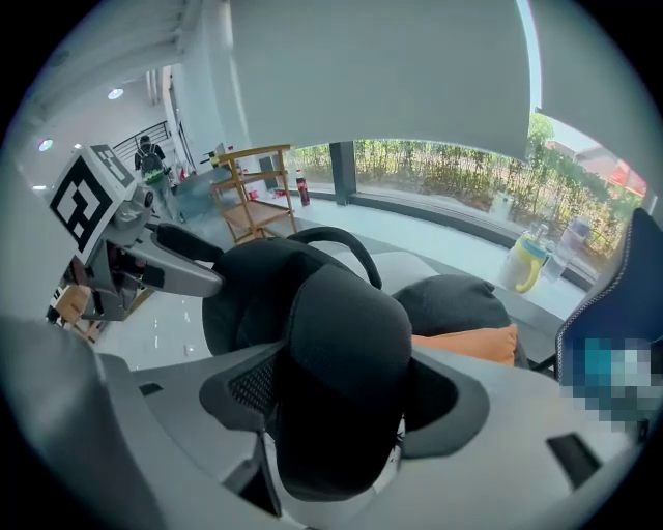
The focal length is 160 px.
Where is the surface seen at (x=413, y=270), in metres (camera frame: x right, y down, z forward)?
(0.264, 0.013, 0.485)

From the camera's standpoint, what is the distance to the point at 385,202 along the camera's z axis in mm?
837

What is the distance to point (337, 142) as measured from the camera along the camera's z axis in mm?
734

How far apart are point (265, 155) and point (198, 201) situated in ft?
2.358

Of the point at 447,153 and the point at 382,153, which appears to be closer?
the point at 447,153

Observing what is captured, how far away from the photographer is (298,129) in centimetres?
79.3

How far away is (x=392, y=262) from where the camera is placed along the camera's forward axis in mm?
533

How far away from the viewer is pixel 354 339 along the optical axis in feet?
0.258

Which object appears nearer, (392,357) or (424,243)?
(392,357)

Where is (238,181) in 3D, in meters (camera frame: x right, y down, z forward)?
(-0.438, -0.393, 0.605)

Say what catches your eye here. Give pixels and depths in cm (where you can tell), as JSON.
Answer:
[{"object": "dark cushion", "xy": [461, 300]}, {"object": "padded black strap", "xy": [346, 351], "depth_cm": 7.7}]

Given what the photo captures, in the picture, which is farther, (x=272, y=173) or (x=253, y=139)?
(x=253, y=139)

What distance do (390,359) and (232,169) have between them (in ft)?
2.771

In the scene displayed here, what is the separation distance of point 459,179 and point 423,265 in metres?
0.530

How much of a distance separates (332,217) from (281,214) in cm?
29.4

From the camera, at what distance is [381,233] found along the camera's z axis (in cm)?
68.2

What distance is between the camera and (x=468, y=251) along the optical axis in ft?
1.711

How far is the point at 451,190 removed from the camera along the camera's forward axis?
0.642 meters
